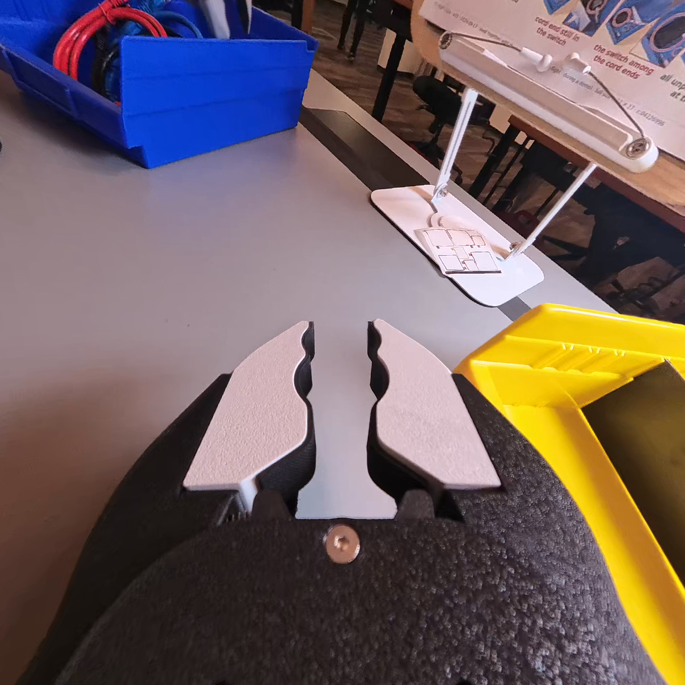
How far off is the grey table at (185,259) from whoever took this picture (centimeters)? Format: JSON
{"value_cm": 24.2}
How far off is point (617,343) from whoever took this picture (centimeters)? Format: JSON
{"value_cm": 18.8}
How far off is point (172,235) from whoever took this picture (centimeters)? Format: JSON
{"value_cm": 25.4}
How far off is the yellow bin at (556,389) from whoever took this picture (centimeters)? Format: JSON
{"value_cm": 22.8}
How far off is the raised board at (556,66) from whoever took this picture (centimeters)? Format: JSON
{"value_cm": 23.3}
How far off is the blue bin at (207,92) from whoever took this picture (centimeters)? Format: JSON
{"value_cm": 29.4}
